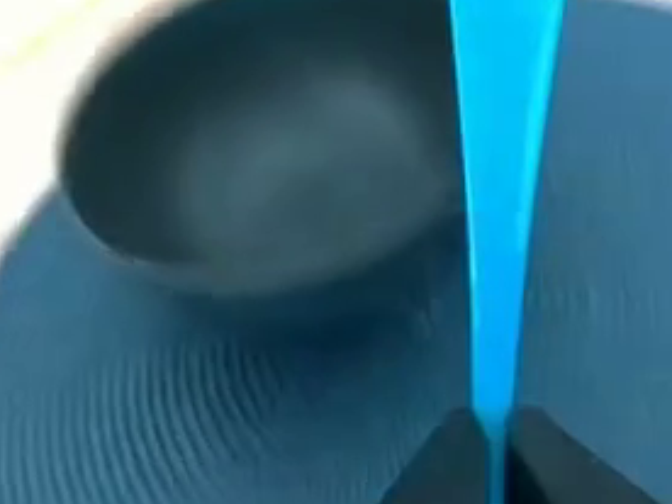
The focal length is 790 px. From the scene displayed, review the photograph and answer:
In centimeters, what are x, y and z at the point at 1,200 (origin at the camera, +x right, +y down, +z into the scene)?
(-15.3, -2.3, 38.1)

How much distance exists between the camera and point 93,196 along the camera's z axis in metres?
0.272

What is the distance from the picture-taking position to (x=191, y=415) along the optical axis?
287mm

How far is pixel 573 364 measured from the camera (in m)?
0.262

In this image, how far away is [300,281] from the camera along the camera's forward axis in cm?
21.9

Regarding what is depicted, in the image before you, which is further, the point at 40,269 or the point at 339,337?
the point at 40,269

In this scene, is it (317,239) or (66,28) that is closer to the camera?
(317,239)

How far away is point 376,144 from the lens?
12.70 inches

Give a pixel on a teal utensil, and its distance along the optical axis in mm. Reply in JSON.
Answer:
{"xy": [507, 130], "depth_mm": 88}

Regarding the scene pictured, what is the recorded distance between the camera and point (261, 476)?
265 millimetres

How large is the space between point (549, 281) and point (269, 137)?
12.7 cm

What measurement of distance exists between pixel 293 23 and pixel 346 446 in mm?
164

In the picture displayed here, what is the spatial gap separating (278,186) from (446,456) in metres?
0.254

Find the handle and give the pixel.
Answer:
(485, 410)

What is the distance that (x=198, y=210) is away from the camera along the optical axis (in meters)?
0.315

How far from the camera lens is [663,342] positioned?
259 mm

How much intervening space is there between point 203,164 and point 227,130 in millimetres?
17

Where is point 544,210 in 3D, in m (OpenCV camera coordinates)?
(0.081, -0.016, 0.303)

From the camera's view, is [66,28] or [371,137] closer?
[371,137]
